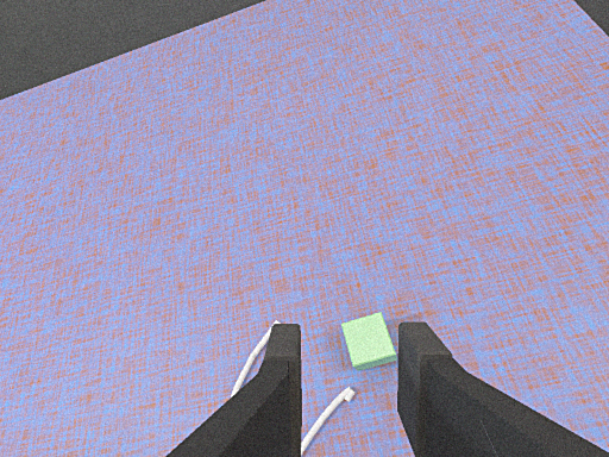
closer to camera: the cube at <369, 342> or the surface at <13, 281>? The cube at <369, 342>.
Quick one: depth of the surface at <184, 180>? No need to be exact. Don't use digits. Forty-one centimetres.
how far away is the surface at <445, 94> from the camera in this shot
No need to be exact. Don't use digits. Thirty-eight centimetres.
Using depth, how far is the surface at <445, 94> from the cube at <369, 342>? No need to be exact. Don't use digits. Twenty-seven centimetres.
